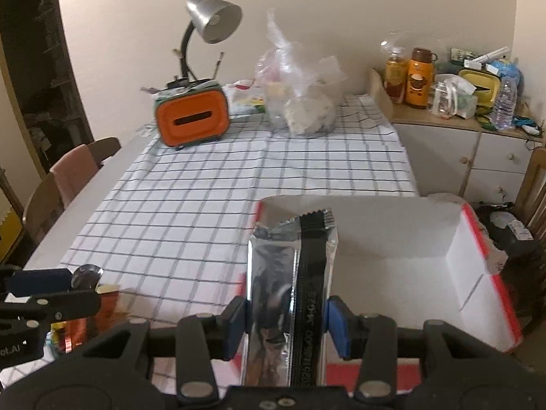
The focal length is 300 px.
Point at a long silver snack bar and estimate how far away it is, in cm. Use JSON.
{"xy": [290, 256], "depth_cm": 13.8}
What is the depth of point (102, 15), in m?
0.83
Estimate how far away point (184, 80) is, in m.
0.74
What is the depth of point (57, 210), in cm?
74.3
